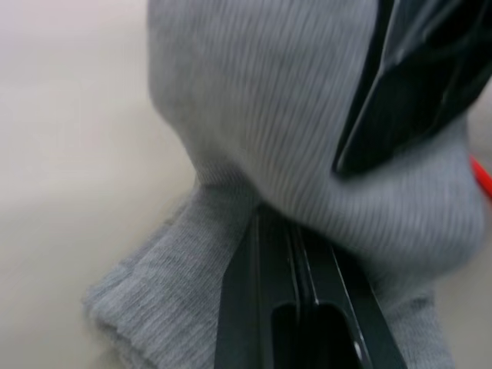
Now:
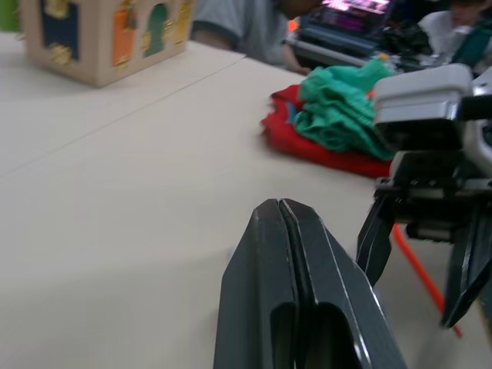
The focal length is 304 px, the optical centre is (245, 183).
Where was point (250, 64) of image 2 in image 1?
out of view
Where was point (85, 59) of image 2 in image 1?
out of view
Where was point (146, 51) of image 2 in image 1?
out of view
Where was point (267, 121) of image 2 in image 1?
out of view
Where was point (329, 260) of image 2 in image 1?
on the gripper
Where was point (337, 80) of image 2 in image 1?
out of view
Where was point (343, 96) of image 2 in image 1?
out of view
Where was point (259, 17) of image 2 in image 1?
out of view
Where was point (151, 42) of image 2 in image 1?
out of view
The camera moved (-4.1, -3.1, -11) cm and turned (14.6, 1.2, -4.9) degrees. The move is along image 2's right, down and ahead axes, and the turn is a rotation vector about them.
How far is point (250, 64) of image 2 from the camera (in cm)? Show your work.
Match in image 1: out of view, so can't triangulate
Depth ≈ 76.3 cm
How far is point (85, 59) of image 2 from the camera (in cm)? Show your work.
Match in image 1: out of view, so can't triangulate
Depth ≈ 39.9 cm
